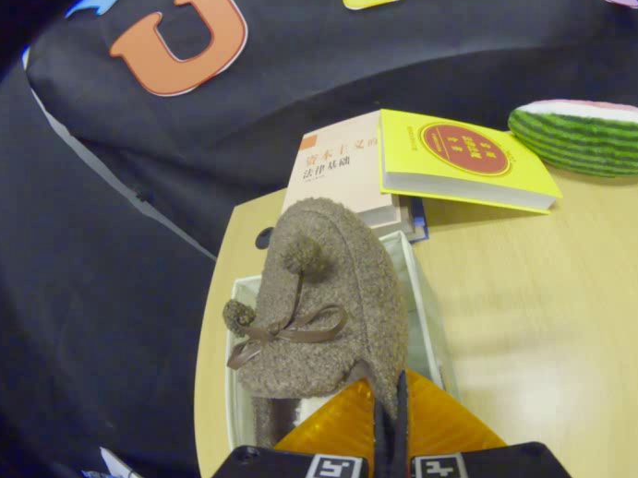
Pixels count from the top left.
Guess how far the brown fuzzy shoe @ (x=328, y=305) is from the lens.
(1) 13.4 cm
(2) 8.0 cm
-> 1
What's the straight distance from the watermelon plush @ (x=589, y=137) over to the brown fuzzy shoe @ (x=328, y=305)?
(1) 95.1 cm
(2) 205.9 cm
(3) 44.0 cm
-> 3
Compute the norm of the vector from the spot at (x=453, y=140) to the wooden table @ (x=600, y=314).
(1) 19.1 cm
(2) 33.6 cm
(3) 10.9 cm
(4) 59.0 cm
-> 2
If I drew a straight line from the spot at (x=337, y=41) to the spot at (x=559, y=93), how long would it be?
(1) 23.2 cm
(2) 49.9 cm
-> 2
